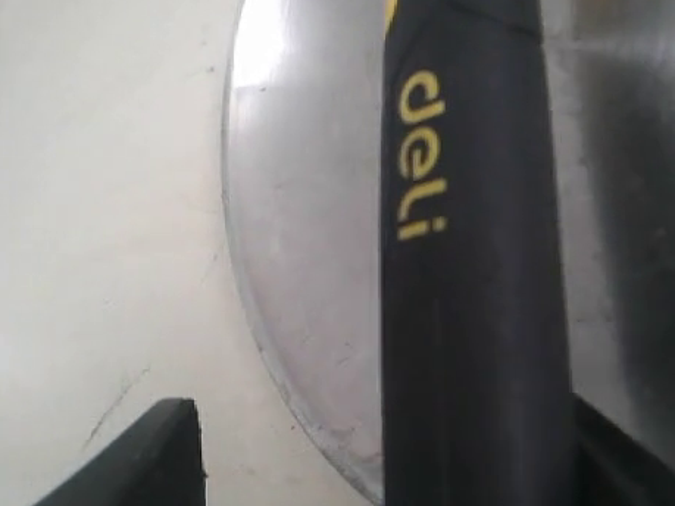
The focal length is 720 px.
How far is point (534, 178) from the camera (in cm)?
9.7
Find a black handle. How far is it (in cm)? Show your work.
Pixel: (472, 289)
Edge pixels: (381, 276), (561, 273)
Span in pixels = √((561 − 381)² + (276 − 273)²) = 180 px
True span ≈ 2.5 cm
Distance from the camera = focal length × true span / span in pixels = 720 × 2.5 / 180 = 10.0 cm
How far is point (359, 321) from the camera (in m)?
0.177
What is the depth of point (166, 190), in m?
0.275
